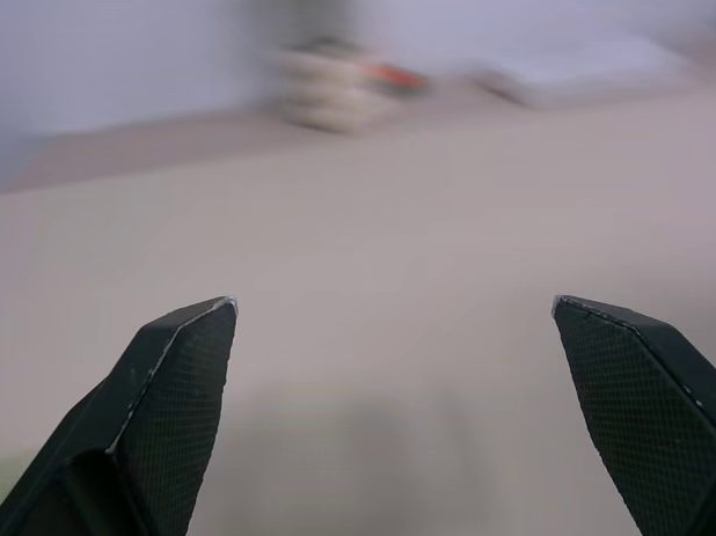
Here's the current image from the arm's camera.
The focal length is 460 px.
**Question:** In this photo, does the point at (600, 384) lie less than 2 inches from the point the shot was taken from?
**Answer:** no

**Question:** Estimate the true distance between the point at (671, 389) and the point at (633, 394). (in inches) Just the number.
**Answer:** 0.4

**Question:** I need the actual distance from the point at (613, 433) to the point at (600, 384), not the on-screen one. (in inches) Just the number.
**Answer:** 0.3

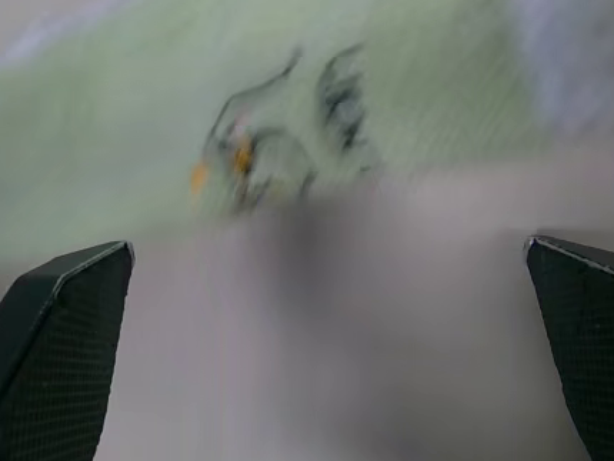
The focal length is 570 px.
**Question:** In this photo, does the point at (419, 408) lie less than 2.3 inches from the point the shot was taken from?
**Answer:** no

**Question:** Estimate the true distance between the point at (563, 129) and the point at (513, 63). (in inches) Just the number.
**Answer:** 0.6

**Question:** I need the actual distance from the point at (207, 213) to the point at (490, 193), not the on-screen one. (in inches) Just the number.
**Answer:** 2.9

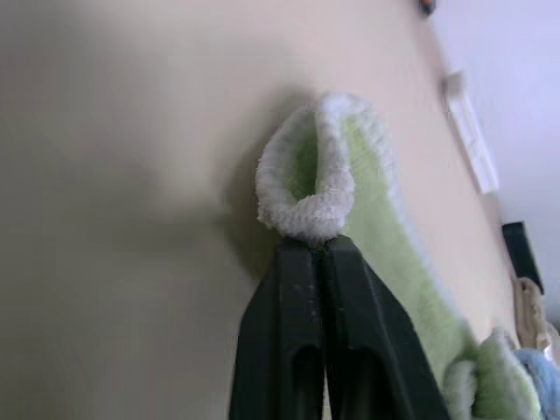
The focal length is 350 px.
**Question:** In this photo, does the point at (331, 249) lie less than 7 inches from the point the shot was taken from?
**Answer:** yes

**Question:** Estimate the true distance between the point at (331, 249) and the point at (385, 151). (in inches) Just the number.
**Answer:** 3.4

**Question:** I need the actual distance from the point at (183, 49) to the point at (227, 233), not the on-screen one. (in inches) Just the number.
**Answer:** 2.1

